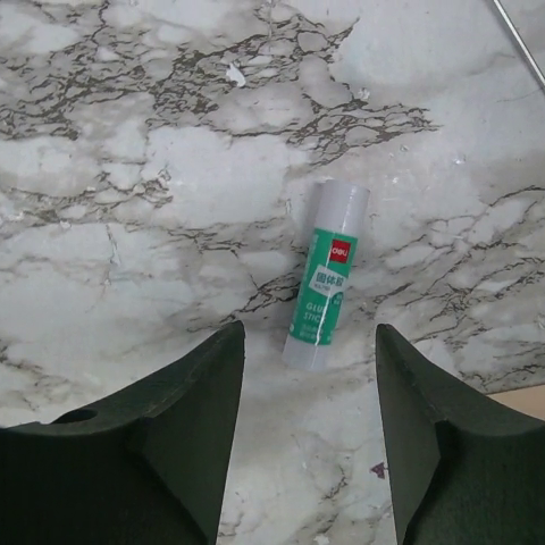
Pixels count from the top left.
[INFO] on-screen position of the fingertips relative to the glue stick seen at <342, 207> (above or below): below
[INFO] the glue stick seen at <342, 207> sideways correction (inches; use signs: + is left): -0.5
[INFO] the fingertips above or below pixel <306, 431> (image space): above
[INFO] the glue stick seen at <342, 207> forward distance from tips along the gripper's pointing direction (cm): 6.3
